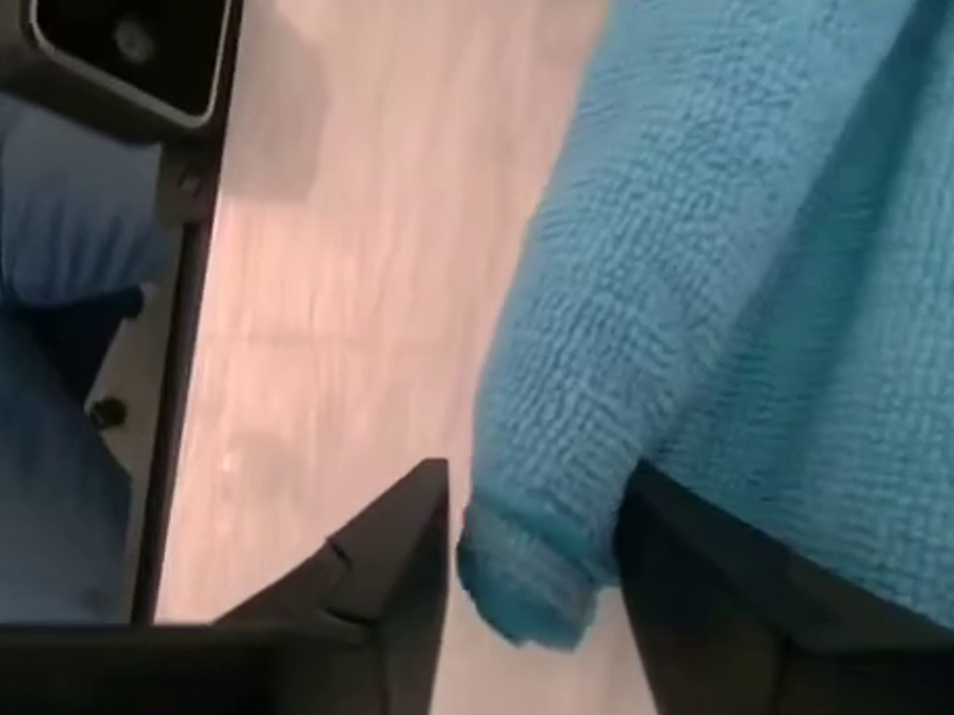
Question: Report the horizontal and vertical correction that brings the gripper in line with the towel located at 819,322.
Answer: Right 1.7 inches, up 1.0 inches.

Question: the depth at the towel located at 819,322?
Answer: Around 4.1 inches.

